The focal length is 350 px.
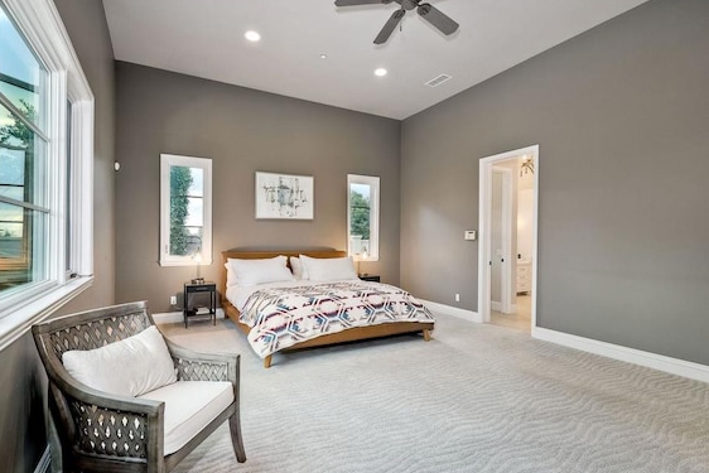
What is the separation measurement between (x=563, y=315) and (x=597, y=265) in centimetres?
69

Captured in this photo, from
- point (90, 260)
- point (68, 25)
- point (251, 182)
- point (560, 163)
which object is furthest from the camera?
point (251, 182)

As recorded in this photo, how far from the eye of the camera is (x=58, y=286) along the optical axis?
2305 millimetres

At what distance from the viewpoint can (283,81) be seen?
5127mm

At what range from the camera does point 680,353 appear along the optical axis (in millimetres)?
3181

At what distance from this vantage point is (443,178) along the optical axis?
230 inches

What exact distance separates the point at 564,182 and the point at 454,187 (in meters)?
1.72

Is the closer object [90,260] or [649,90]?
[90,260]

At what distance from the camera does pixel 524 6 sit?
351 cm

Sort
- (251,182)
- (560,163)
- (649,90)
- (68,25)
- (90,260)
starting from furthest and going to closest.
(251,182) > (560,163) > (649,90) > (90,260) > (68,25)

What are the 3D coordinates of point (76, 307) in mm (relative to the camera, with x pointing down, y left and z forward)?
(502, 1969, 2459)

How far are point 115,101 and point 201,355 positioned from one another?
4123 millimetres

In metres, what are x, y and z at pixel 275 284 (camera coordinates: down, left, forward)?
(0.64, 1.05, 4.67)

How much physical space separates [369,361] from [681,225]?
122 inches

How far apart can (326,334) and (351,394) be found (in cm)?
87

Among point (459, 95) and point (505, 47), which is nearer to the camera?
point (505, 47)

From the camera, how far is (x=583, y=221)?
3.93m

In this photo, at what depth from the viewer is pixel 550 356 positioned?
365cm

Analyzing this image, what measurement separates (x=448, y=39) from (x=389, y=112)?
239cm

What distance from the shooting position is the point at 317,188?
591cm

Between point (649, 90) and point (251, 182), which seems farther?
point (251, 182)

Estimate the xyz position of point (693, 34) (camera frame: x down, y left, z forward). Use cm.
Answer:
(-176, -295, 318)

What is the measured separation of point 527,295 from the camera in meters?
7.46
